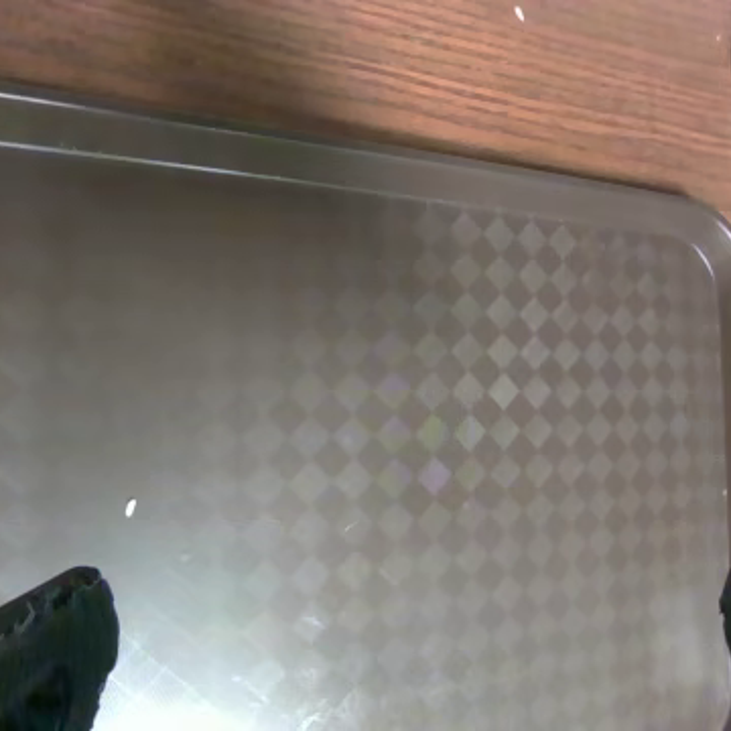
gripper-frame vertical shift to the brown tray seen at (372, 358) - 44 millimeters down
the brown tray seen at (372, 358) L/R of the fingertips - left
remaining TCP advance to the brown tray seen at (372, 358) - 175 millimeters
